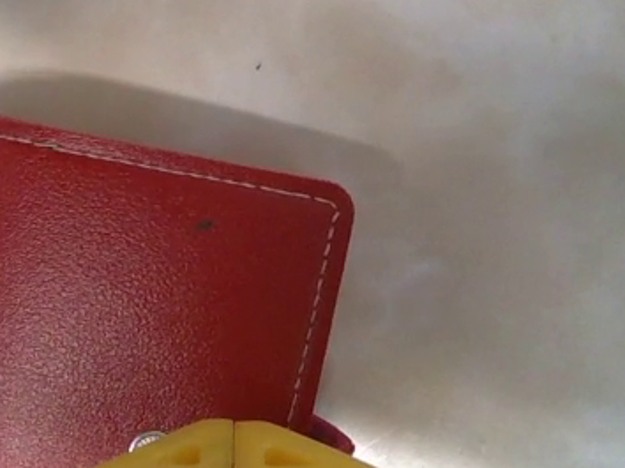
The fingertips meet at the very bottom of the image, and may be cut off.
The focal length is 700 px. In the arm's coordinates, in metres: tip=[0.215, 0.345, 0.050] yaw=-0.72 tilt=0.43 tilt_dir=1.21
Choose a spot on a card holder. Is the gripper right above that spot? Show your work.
Card holder: at (128, 295)
Where the gripper would land: (256, 398)
Offset right in the image ≈ -0.022 m
Offset up in the image ≈ 0.017 m
Image right, in the arm's axes = (cos(yaw), sin(yaw)) = (cos(-0.72), sin(-0.72)) = (0.752, -0.659)
Image up, in the arm's axes = (-sin(yaw), cos(yaw)) = (0.659, 0.752)
Move = offset right × image right + offset up × image up = -0.022 × (0.752, -0.659) + 0.017 × (0.659, 0.752) = (-0.005, 0.027) m
New position = tip + move = (0.215, 0.345) + (-0.005, 0.027) = (0.210, 0.372) m
Length of the move = √((-0.005)² + 0.027²) = 0.027 m
Lined up (within 0.02 m)? 0.027 ≥ 0.02, so no
